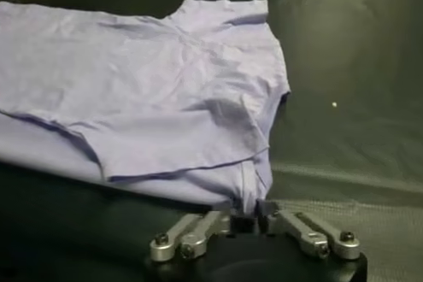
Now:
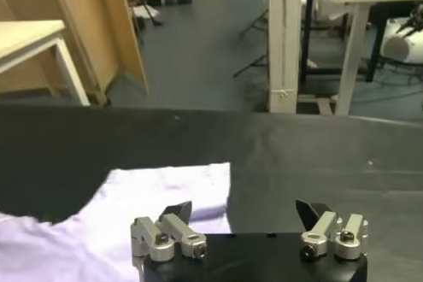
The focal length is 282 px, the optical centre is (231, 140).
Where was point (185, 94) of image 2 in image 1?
hidden
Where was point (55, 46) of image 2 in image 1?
out of view
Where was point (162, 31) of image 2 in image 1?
out of view
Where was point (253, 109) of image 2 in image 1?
hidden
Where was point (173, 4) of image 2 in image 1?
out of view
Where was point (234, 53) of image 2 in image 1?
out of view
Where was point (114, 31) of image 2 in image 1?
out of view
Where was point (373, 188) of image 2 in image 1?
[366, 15]
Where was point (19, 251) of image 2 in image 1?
[138, 29]
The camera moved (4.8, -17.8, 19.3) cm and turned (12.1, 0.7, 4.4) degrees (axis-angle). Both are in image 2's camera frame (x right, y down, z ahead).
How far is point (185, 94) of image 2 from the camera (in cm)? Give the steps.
Match in image 1: hidden, so can't triangulate
Depth by eye: about 216.3 cm
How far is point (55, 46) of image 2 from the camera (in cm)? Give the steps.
Match in image 1: out of view, so can't triangulate
Depth by eye: about 104.3 cm
